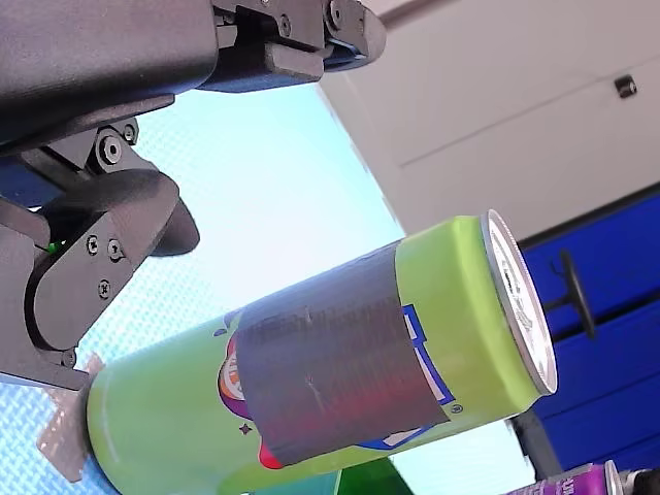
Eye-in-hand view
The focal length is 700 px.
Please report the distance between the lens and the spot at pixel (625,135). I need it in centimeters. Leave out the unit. 210.8
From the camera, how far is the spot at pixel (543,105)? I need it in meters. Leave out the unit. 2.157
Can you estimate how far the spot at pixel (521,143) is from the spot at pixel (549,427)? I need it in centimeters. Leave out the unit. 126.3
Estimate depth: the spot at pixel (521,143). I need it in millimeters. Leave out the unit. 2231
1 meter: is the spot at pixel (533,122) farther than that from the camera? yes
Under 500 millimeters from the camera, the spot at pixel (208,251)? yes
